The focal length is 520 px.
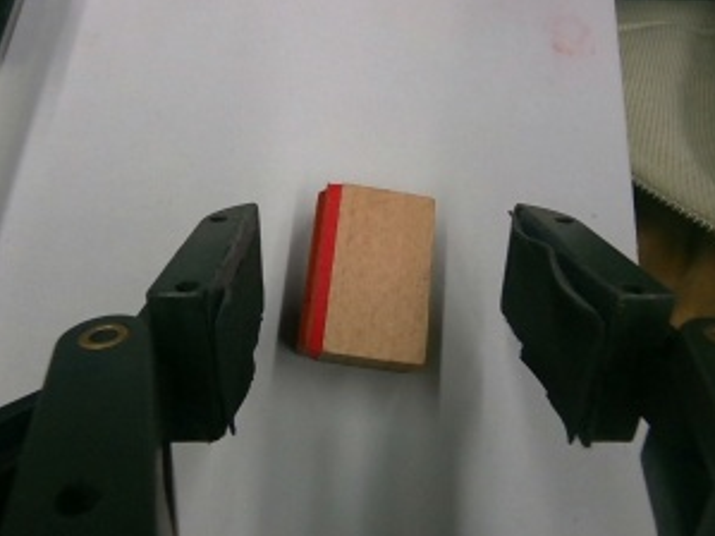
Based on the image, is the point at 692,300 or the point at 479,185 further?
the point at 692,300

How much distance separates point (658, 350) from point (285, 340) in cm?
7.1

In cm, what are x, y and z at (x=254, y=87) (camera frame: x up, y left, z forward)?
(4.5, 2.6, 12.9)

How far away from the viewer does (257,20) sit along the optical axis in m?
0.134

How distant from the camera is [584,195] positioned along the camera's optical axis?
0.442 feet

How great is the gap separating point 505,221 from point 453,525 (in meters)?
0.070

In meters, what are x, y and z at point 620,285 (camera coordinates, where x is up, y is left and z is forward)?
(-0.002, -0.036, 0.072)

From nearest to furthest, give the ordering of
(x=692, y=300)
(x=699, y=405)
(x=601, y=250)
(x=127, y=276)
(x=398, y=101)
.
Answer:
(x=699, y=405) < (x=601, y=250) < (x=127, y=276) < (x=398, y=101) < (x=692, y=300)

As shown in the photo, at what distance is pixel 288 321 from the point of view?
0.376ft

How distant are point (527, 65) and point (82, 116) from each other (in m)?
0.115

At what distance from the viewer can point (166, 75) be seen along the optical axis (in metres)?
0.126

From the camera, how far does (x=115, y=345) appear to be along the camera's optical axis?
0.222 ft

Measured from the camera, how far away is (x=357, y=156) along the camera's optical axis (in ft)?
0.418

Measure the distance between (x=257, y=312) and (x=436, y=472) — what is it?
0.052m

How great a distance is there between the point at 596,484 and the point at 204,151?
0.382 ft

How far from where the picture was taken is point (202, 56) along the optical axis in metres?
0.129

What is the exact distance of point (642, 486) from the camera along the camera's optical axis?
0.117 m

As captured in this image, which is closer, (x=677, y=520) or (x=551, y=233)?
(x=677, y=520)

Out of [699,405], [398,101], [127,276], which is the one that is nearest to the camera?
[699,405]

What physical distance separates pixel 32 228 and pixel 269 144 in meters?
0.056

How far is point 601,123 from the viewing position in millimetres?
142

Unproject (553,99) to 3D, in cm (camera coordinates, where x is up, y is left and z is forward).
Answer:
(4.6, -5.3, 14.1)
